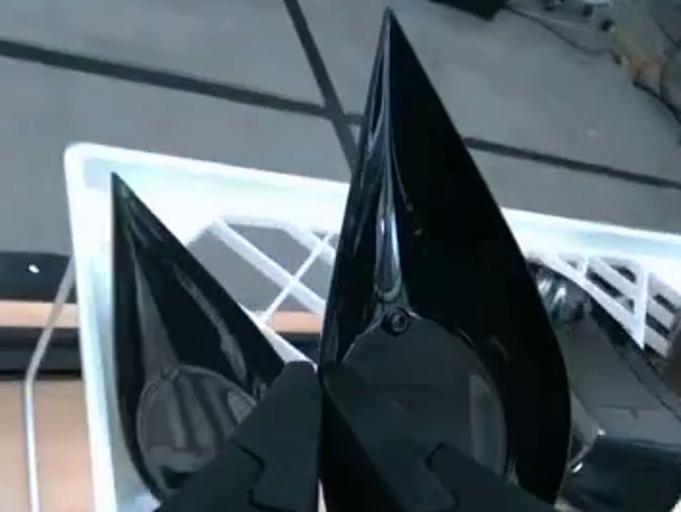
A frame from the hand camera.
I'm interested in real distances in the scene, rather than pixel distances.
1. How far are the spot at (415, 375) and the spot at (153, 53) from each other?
205.3 centimetres
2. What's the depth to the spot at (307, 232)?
24.8 centimetres
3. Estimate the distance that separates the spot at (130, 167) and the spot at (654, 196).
345.1 centimetres
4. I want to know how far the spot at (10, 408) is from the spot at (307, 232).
17.7 centimetres
